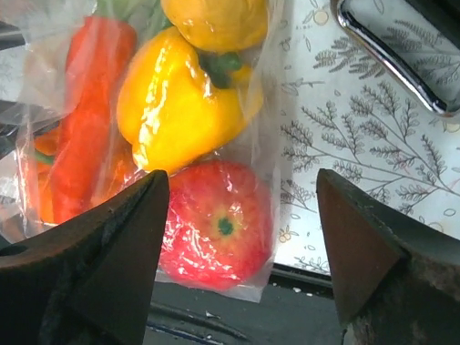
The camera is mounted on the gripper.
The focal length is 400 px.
Operator: Excluding the object nearer the right edge of the view, which one remains, the carrot @ (102, 48) or the pepper @ (190, 99)?
Robot: the carrot
Operator: Which is horizontally closer to the image's right edge, the pepper @ (190, 99) or the carrot @ (102, 48)?
Robot: the pepper
